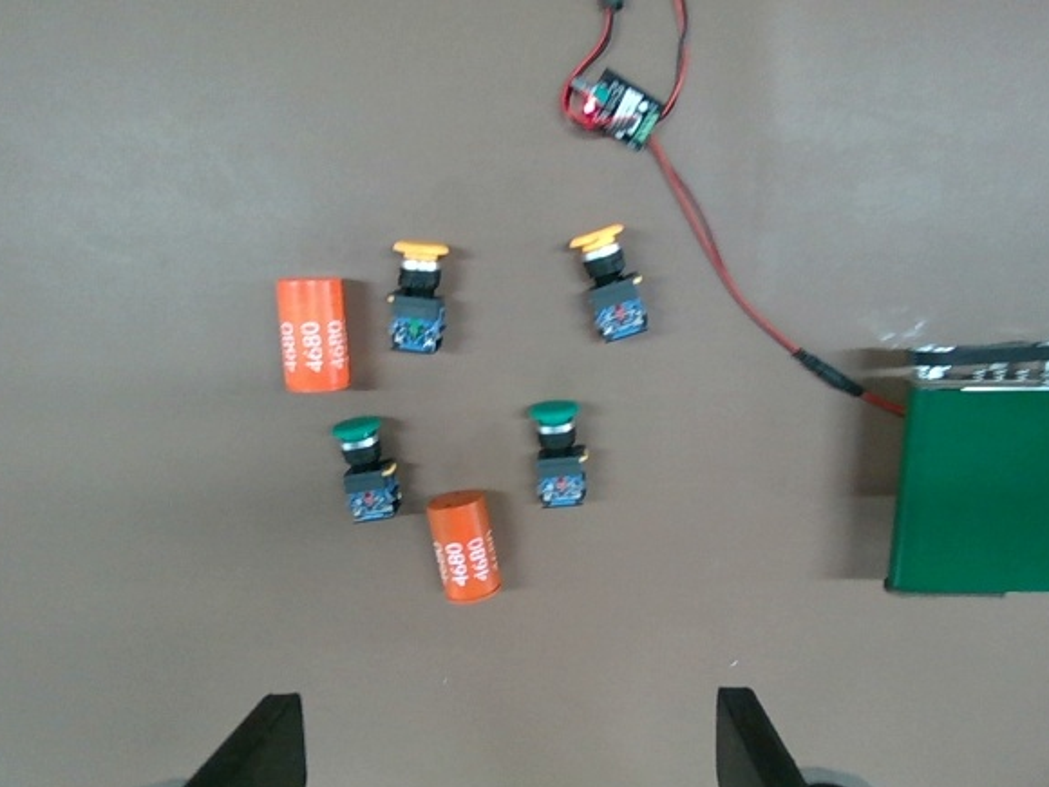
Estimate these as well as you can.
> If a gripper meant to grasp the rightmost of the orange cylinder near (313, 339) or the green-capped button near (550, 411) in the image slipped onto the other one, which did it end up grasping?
The orange cylinder
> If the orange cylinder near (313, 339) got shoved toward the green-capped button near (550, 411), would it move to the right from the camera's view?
Yes
